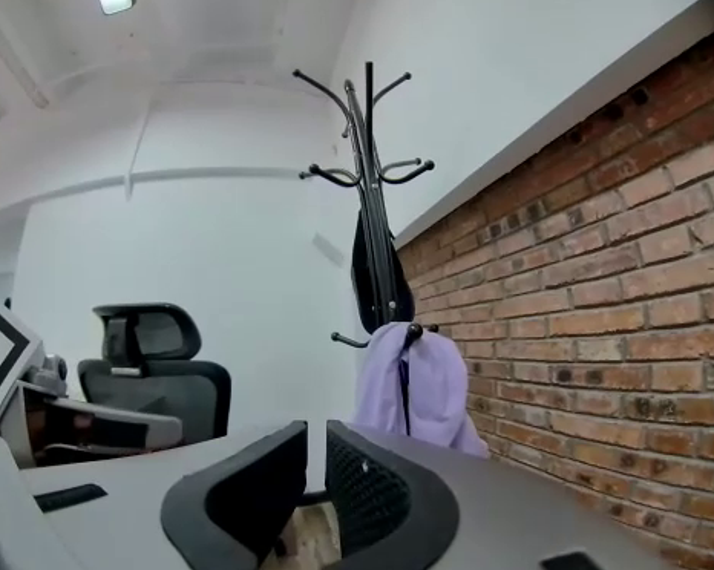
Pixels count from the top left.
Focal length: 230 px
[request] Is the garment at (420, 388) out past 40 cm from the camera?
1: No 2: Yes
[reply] 1: No
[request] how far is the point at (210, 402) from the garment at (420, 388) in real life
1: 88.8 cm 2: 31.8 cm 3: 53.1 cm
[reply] 3: 53.1 cm
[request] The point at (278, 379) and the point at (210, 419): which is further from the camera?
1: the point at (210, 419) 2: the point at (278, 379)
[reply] 2: the point at (278, 379)
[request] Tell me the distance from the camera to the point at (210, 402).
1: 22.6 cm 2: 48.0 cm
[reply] 2: 48.0 cm
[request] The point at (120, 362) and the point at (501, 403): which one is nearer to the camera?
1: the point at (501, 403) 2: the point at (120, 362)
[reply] 2: the point at (120, 362)
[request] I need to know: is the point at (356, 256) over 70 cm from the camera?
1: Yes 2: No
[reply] 2: No
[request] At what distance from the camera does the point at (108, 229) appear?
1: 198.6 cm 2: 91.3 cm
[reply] 2: 91.3 cm
